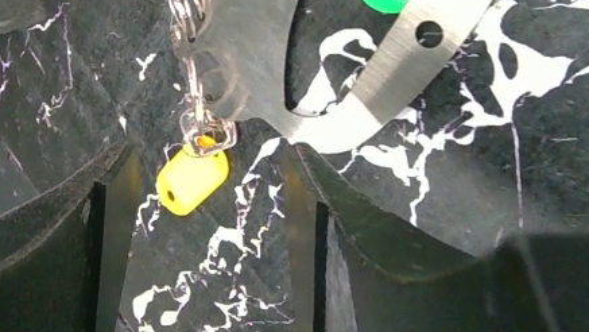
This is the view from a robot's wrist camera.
depth from camera for the yellow key at column 192, row 176
Give it in cm. Just the number.
24.6
what's the side-to-side gap from the fingers to the yellow key at column 192, row 176
Give it in cm. Just the number. Positive means right.
-1.1
